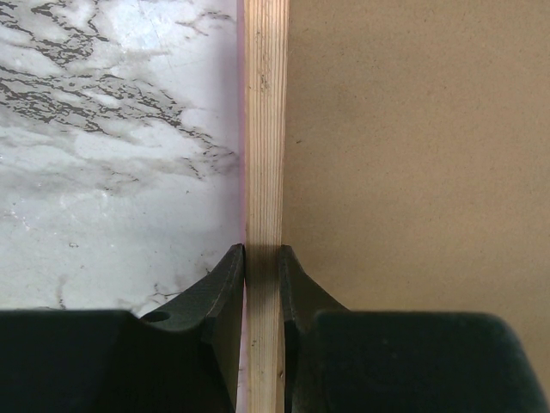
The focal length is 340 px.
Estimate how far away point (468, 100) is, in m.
0.149
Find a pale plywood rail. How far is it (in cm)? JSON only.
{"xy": [266, 16], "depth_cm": 11.8}
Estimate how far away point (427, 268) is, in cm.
17.9
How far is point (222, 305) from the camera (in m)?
0.082
